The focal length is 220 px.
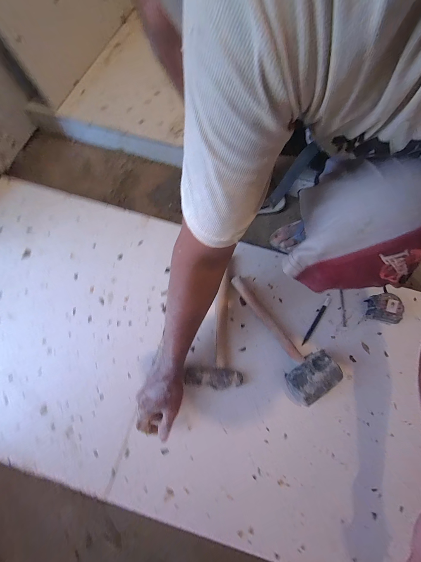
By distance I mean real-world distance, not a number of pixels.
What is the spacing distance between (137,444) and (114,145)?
80.2cm

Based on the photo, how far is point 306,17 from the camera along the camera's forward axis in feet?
0.359

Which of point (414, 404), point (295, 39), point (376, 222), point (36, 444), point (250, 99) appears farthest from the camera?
point (414, 404)

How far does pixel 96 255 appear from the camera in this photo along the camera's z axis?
0.578 m

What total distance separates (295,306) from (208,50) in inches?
20.11

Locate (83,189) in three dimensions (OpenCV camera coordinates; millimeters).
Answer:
(-376, -270, 661)

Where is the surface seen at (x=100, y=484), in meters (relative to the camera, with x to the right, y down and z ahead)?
(-0.208, 0.385, 0.423)

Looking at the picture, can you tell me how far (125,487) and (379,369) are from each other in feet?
1.937

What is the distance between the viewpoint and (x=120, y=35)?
2.501 ft

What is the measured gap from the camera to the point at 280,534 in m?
0.419

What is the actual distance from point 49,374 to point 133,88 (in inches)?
33.35

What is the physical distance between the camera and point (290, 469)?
45.0 cm

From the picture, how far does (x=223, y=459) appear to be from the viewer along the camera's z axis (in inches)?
17.67

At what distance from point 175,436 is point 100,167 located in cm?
76.8

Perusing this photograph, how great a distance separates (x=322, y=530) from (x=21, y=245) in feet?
3.004

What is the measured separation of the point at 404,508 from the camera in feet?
1.454

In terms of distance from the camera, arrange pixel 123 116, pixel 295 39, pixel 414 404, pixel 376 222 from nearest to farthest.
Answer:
pixel 295 39
pixel 376 222
pixel 414 404
pixel 123 116

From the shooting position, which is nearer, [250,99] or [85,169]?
[250,99]

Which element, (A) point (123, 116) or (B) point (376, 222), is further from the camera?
(A) point (123, 116)

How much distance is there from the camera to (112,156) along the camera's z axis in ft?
2.333

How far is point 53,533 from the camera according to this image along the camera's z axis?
420mm

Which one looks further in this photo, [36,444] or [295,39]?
[36,444]

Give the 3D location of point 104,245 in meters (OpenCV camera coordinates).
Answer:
(-0.279, -0.094, 0.588)
